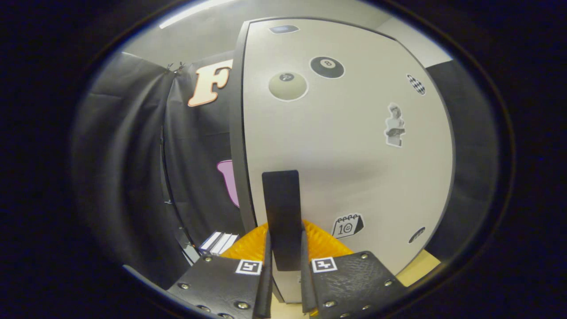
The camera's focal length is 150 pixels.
Seen from the camera, the dark upright handle @ column 281, row 216 lies at a depth of 11.9 cm.
Checking point column 216, row 173 against the cabinet door @ column 350, row 146, the one with less depth is the cabinet door @ column 350, row 146.
In this photo, of point column 223, row 207 and the stickers @ column 328, row 67, the one closer to the camera is the stickers @ column 328, row 67.
Point column 385, row 165 appears at a camera distance of 14.5 cm.
Point column 384, row 130 is at a depth of 14.0 cm.
The camera sees point column 297, row 125 at a depth of 13.8 cm.
In this image, the depth of point column 347, row 193 is roughly 14.6 cm.
The estimated depth of point column 296, row 104 from the camera is 13.6 cm.
